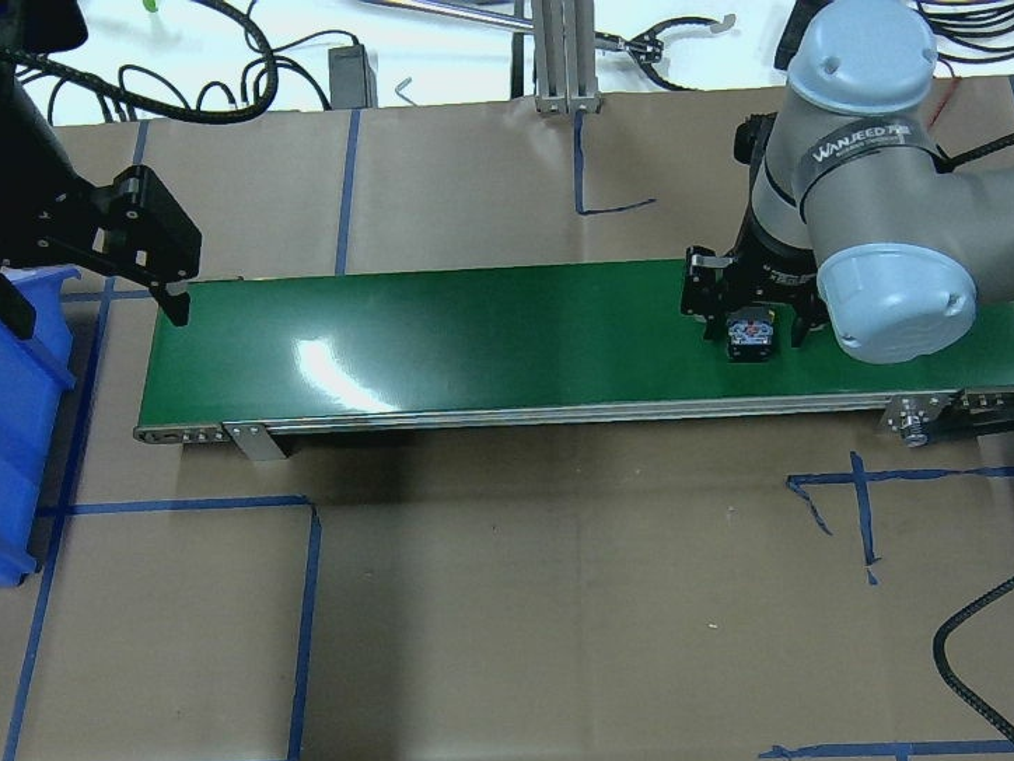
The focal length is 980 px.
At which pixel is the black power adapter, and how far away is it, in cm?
(352, 74), 121.2 cm
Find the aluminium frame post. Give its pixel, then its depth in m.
(563, 31), 0.975 m
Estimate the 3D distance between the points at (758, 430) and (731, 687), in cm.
24.2
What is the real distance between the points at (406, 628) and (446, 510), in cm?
11.2
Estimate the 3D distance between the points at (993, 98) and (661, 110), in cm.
35.4
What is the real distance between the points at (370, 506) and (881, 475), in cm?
46.1
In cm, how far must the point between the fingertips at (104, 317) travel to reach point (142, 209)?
12.0
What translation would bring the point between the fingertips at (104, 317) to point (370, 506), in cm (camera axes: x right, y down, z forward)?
9.4, 11.2, 31.7
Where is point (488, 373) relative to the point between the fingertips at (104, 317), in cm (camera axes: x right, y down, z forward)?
20.3, -0.6, 29.0
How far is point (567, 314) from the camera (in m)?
0.881
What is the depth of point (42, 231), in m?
0.483
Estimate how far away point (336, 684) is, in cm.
82.4
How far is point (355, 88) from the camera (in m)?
1.201
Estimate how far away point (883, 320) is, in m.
0.518
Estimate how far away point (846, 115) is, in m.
0.542
